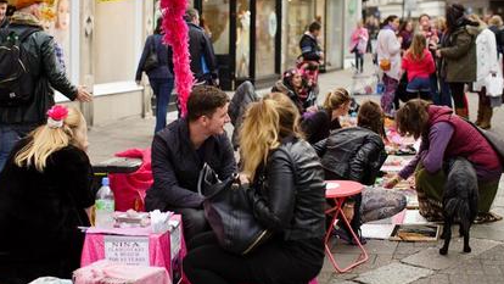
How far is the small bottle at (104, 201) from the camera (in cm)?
484.8
